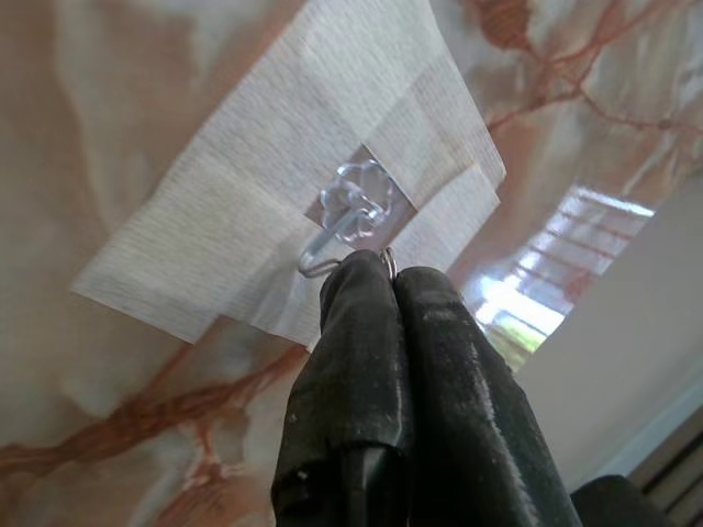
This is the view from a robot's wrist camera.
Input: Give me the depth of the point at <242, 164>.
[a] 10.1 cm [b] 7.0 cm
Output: a
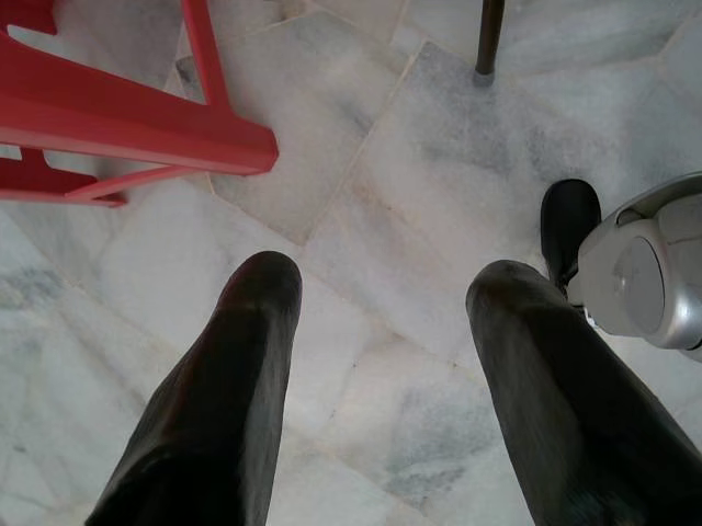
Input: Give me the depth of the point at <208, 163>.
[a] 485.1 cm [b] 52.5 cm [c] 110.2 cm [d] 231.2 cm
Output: b
